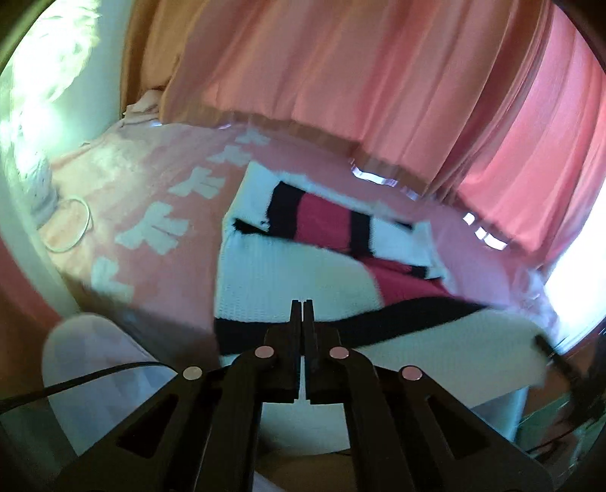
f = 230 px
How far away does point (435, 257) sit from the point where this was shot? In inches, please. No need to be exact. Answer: 19 inches
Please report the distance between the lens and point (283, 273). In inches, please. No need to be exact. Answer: 14 inches
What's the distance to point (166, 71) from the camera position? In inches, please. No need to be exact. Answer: 16 inches
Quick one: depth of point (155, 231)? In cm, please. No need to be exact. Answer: 32 centimeters
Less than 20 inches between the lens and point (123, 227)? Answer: yes
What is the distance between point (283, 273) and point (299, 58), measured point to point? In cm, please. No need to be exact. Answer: 54 centimeters
